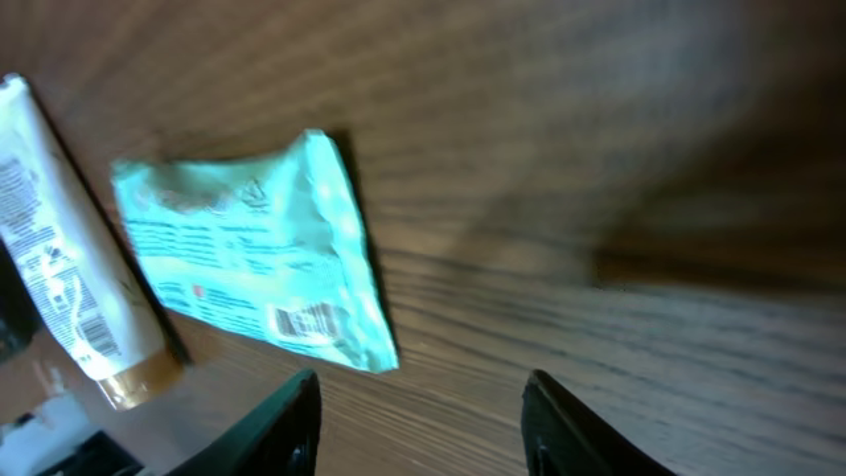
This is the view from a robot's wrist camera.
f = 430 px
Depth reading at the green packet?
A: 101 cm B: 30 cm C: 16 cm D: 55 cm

C

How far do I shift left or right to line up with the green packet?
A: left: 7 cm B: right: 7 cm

A

